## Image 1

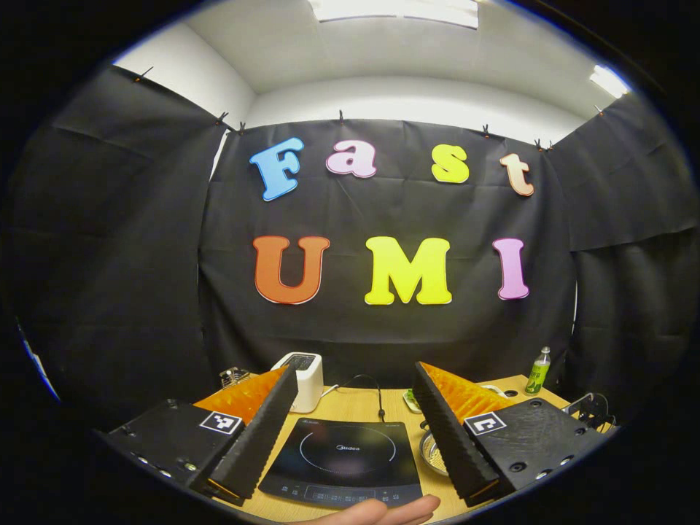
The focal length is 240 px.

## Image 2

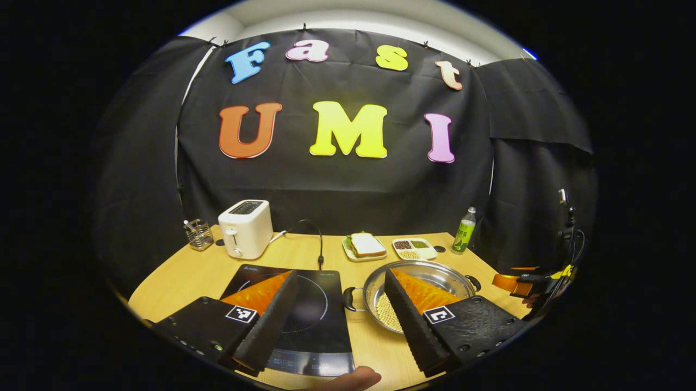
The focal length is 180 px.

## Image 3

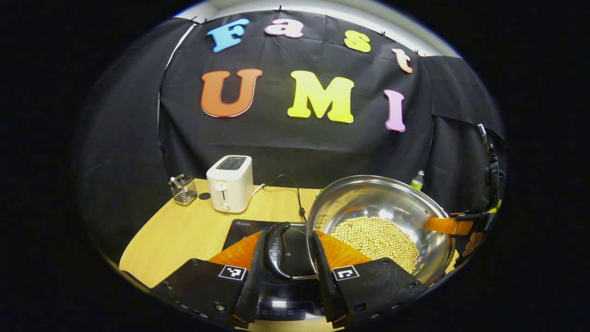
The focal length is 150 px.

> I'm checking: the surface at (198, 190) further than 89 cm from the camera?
nope
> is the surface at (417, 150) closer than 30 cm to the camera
nope
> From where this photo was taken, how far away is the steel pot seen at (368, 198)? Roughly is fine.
24 cm
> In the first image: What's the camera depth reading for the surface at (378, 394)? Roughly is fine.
71 cm
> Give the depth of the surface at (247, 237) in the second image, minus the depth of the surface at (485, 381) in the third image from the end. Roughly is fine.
-31 cm
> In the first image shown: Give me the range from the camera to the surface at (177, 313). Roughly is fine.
74 cm
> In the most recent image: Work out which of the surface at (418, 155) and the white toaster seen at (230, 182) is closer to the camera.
the white toaster seen at (230, 182)
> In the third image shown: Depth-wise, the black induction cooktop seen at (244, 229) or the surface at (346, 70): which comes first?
the black induction cooktop seen at (244, 229)
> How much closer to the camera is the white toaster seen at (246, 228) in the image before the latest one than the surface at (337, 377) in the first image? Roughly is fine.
39 cm
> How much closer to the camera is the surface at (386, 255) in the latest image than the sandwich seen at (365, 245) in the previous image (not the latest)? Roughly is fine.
43 cm
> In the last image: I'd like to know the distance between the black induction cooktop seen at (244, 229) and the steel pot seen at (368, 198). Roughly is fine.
32 cm
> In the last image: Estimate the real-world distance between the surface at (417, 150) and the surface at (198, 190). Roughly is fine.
129 cm
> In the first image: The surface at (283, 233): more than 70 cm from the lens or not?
yep
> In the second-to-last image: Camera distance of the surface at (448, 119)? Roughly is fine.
73 cm
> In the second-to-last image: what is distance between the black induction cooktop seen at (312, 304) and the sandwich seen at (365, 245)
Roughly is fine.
32 cm
